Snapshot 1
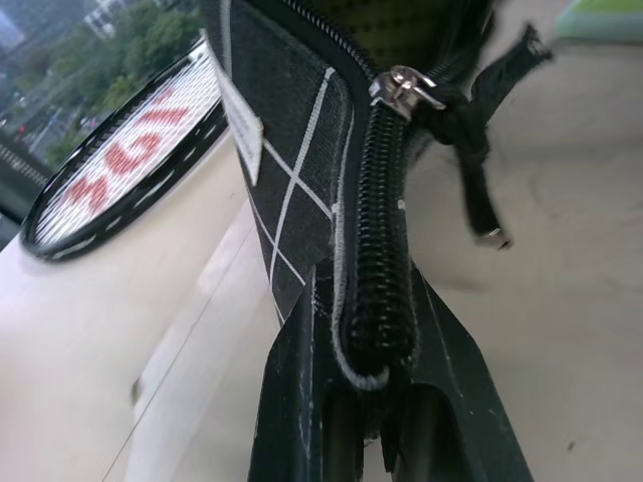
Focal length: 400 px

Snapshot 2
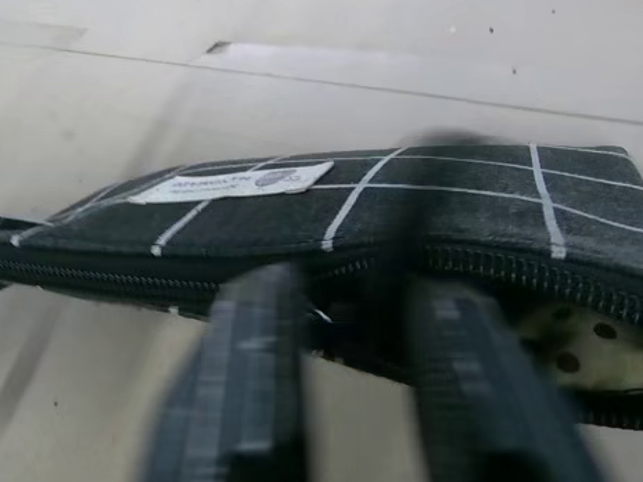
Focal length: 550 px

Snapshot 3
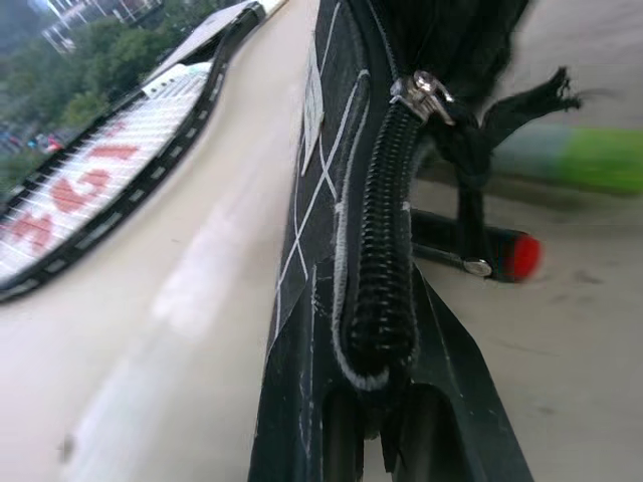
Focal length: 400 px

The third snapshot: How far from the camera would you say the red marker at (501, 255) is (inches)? 5.9
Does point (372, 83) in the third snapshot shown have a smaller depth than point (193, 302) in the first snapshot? Yes.
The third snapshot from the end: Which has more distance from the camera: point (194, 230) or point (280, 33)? point (194, 230)
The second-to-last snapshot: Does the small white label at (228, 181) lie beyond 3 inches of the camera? Yes.
